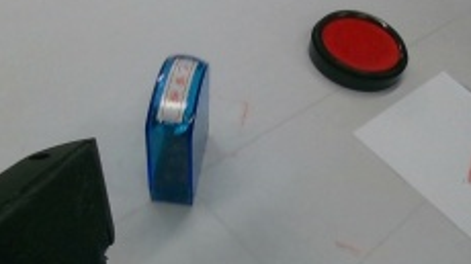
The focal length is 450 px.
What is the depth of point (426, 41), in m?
0.343
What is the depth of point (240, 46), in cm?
29.7
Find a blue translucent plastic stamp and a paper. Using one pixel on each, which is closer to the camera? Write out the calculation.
Blue translucent plastic stamp: at (177, 123), depth ≈ 18.1 cm
Paper: at (465, 158), depth ≈ 28.1 cm
Compare the depths: 18.1 < 28.1
Answer: blue translucent plastic stamp
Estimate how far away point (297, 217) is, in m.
0.232
